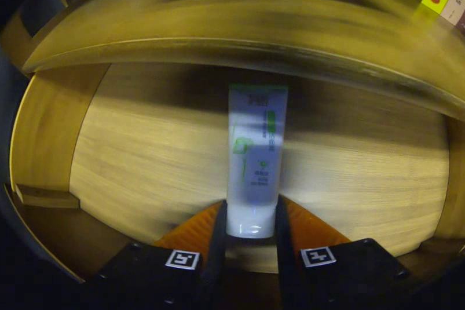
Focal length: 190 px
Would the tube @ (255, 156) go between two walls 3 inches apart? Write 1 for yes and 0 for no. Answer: 1
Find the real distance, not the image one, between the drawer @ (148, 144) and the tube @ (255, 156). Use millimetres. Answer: 103 millimetres
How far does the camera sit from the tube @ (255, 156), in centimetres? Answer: 12.9 centimetres
